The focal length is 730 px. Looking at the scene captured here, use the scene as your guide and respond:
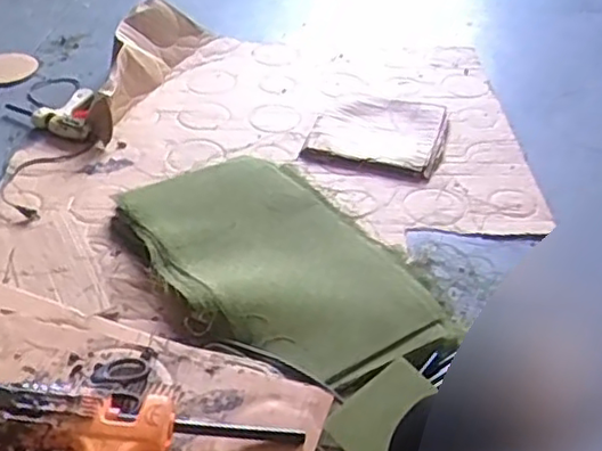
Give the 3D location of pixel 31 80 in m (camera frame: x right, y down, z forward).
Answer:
(-0.652, -0.352, 1.773)

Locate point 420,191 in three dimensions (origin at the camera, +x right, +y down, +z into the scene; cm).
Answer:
(23.9, -6.7, 144.8)

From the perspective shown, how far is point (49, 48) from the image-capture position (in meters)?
1.87

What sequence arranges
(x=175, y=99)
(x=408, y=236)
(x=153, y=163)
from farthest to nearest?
1. (x=175, y=99)
2. (x=153, y=163)
3. (x=408, y=236)

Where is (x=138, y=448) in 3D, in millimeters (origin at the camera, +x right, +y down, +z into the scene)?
(-130, 179, 587)

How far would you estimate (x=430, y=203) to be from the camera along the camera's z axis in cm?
142.6

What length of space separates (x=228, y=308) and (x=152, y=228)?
0.24 metres

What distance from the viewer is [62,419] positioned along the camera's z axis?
58.9 centimetres

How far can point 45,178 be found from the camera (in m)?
1.45

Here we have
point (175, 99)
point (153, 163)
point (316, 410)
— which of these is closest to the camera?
point (316, 410)

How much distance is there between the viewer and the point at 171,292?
46.26 inches

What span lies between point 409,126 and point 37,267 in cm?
82.3

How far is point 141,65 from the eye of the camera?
5.497 ft

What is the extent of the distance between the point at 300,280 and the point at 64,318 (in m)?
0.51

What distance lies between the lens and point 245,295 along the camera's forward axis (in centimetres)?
113.4

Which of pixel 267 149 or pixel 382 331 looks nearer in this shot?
pixel 382 331

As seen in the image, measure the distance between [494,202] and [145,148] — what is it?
0.72 meters

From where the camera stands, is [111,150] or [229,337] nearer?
[229,337]

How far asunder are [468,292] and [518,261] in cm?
13.2

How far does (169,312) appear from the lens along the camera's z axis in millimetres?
1158

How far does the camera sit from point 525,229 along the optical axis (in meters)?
1.36

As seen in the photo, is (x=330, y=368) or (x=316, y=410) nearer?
(x=316, y=410)

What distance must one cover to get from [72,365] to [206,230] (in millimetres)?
614
